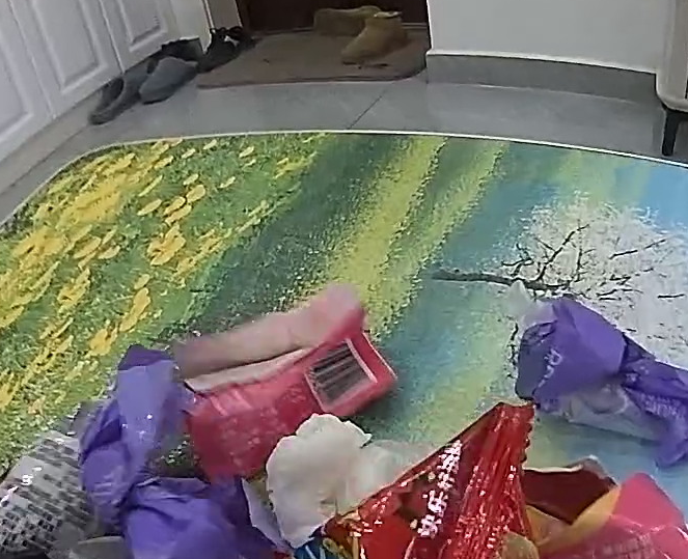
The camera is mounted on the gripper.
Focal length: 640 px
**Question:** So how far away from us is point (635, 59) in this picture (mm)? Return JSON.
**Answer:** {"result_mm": 1447}

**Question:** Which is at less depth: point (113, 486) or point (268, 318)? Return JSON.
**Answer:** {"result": "point (113, 486)"}

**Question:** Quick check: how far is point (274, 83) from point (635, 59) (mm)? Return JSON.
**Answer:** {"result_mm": 1057}

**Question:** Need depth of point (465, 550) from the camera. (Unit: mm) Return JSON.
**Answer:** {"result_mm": 106}

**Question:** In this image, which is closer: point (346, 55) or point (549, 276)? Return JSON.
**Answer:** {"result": "point (549, 276)"}

